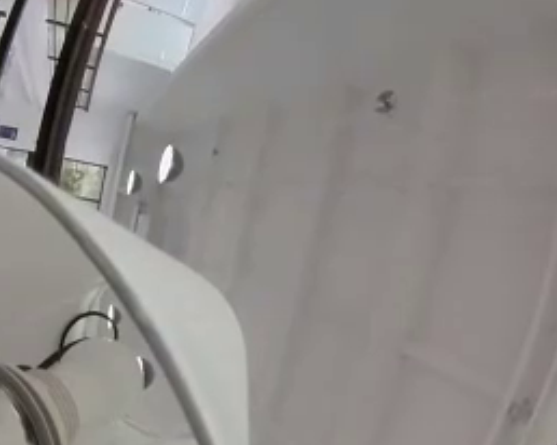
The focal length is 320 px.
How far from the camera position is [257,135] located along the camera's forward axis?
12.679 ft

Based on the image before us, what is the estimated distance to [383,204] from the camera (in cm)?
277.8

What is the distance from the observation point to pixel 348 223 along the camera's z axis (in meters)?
2.991

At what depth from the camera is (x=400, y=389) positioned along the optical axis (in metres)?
2.238

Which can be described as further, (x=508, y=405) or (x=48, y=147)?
(x=508, y=405)

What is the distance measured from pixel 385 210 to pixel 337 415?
6.028ft

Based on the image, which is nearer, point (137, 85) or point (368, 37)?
point (368, 37)

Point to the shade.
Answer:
(156, 316)

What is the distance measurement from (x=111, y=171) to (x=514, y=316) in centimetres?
677.1

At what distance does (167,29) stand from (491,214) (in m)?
5.612

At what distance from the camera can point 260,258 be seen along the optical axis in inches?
146.65

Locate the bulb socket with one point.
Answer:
[14,424]

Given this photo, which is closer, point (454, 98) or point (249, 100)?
point (454, 98)

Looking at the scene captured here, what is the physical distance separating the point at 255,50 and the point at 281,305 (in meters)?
3.073

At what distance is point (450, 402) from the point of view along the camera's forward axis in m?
1.936

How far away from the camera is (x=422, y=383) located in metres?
2.136

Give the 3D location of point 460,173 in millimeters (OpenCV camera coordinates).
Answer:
(1313, -399, 2347)

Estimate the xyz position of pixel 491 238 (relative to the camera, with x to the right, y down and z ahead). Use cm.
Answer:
(142.2, 4.0, 208.0)

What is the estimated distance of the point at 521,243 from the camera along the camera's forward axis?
192.2cm
